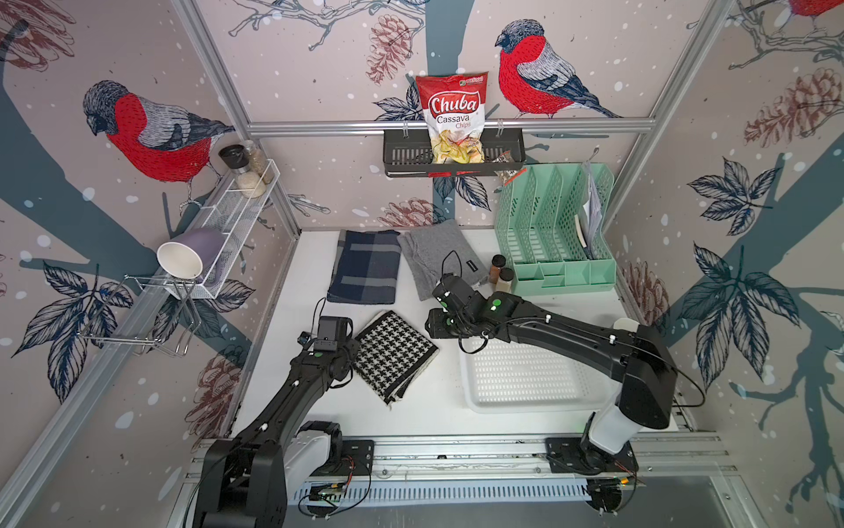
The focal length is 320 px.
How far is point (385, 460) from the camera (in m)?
0.758
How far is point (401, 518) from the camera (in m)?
0.680
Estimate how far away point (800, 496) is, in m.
0.605
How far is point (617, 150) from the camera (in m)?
1.063
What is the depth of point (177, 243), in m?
0.610
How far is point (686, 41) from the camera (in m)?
0.795
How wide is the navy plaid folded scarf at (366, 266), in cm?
22.7
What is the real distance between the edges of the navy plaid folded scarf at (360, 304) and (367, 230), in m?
0.303
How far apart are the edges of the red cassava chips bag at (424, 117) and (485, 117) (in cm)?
16.2
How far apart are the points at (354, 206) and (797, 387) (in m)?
1.238
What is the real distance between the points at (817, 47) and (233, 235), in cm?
117.4
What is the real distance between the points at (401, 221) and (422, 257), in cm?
24.8
